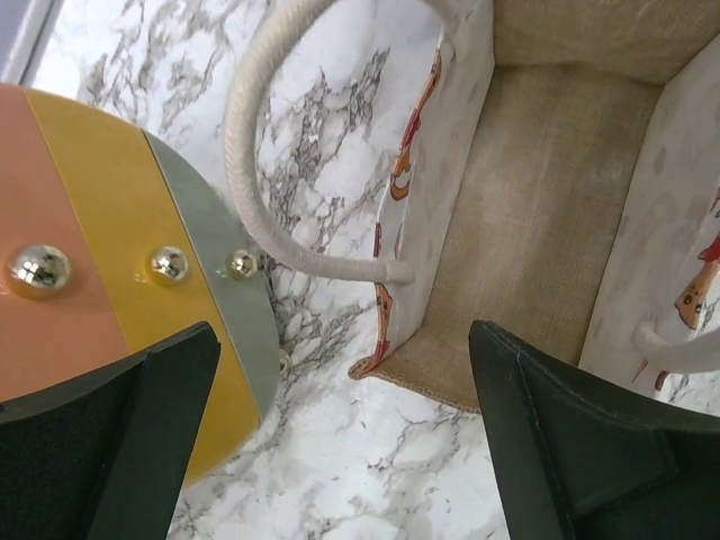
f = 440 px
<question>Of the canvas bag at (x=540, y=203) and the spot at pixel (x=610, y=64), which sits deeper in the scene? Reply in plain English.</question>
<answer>The canvas bag at (x=540, y=203), it's more distant.</answer>
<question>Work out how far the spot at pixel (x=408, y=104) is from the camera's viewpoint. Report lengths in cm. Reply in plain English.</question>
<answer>The depth is 34.5cm.</answer>
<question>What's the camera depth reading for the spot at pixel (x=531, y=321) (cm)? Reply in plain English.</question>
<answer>I'd say 32.3cm.</answer>
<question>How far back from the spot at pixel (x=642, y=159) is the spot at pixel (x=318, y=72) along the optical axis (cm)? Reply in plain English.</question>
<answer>7.1cm.</answer>
